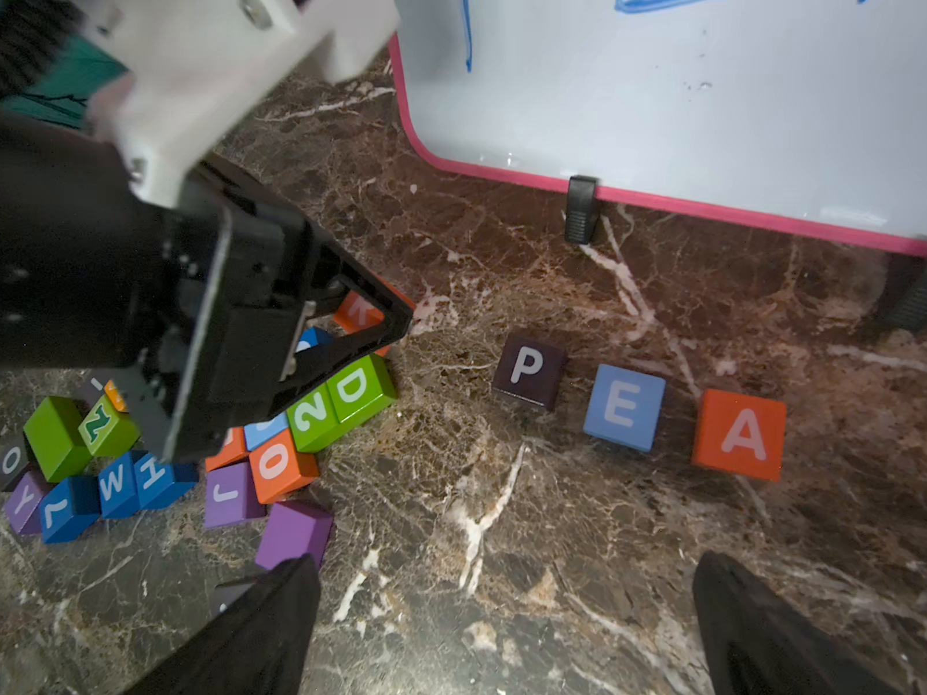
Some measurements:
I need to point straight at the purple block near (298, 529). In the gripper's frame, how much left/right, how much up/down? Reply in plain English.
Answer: You'd move 10.6 cm to the left and 7.9 cm down.
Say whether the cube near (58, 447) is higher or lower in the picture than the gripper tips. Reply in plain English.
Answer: In the picture, the cube near (58, 447) appears higher than the gripper tips.
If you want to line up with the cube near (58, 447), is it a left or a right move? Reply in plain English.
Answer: Left, judging by the image.
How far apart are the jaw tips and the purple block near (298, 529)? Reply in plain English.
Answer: That's about 15.6 cm.
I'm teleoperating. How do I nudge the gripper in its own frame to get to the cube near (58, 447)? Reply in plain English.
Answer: The hand-frame displacement from the fingertips to the cube near (58, 447) is 31.4 cm to the left, 8.8 cm down and 15.5 cm forward.
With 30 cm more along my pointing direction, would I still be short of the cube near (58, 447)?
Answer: no
